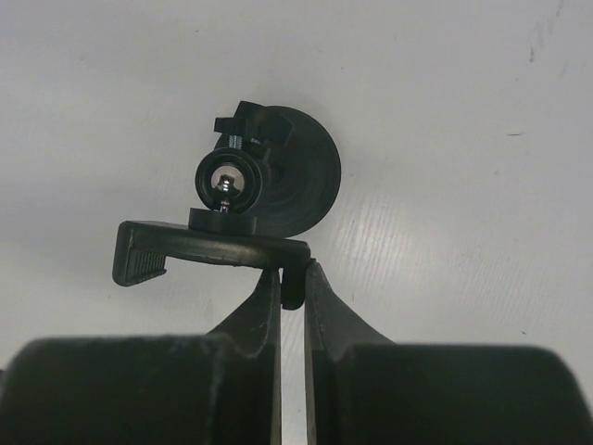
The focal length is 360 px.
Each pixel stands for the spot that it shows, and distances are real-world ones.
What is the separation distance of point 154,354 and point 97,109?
359mm

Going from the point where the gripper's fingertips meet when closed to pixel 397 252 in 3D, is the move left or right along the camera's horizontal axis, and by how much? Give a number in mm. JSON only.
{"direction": "right", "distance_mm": 91}

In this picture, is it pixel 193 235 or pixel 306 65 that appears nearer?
pixel 193 235

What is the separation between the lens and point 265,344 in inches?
2.73

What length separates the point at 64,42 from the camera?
0.324 meters

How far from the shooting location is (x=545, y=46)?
0.307m

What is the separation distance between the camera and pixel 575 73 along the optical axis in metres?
0.307

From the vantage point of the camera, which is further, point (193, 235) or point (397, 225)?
point (397, 225)

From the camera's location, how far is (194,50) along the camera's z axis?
31.9cm

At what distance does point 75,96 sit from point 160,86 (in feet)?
0.263

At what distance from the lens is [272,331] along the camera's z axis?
8.2cm

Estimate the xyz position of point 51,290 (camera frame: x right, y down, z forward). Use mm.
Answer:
(-233, 60, 339)

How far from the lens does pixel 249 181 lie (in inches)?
5.78

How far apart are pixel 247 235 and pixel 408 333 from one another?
0.238 meters

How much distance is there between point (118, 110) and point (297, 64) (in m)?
0.168

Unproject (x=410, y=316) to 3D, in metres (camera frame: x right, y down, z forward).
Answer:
(0.102, 0.080, 0.326)

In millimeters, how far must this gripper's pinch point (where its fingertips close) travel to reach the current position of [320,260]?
179

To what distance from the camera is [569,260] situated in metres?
0.316

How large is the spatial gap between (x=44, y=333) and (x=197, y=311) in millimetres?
151

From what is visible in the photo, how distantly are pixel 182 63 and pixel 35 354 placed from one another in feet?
1.105

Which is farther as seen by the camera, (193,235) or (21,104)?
(21,104)

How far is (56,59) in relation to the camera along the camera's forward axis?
32.5 cm

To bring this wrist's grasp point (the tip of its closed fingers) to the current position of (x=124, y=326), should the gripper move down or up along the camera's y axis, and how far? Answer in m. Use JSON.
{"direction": "down", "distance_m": 0.076}

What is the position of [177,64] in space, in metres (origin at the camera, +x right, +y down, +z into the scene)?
(-0.107, -0.146, 0.321)

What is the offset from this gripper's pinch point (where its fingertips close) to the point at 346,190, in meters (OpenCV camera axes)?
(0.044, -0.050, 0.172)
